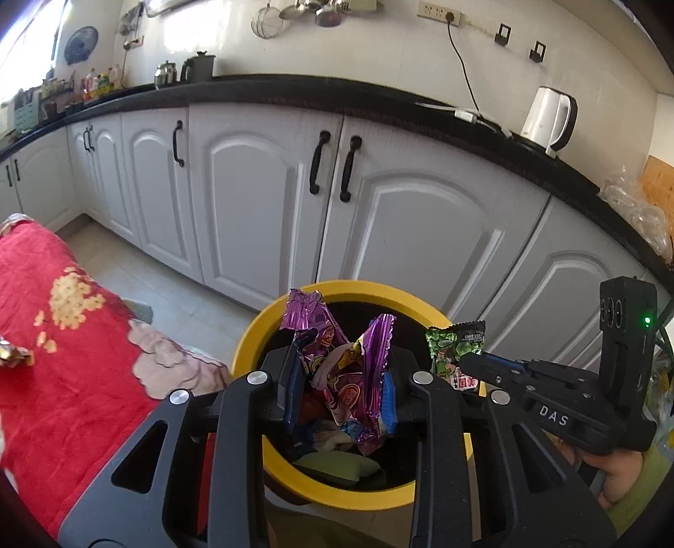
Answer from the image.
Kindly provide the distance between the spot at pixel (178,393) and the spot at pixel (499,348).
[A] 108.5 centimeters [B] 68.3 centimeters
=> B
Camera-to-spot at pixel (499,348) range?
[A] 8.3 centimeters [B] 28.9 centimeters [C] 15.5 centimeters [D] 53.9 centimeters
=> D
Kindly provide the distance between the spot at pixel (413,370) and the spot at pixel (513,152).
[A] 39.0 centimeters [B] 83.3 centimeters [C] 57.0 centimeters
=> A
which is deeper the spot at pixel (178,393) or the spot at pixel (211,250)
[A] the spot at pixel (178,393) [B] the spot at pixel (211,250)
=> B
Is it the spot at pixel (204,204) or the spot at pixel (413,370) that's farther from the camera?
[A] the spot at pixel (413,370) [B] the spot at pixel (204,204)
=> B
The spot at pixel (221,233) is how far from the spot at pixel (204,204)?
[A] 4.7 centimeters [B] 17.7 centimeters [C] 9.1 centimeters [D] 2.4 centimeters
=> C
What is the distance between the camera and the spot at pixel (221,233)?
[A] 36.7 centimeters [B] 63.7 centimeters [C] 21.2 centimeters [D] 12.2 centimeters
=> B
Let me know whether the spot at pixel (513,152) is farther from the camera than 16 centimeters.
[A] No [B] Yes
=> B
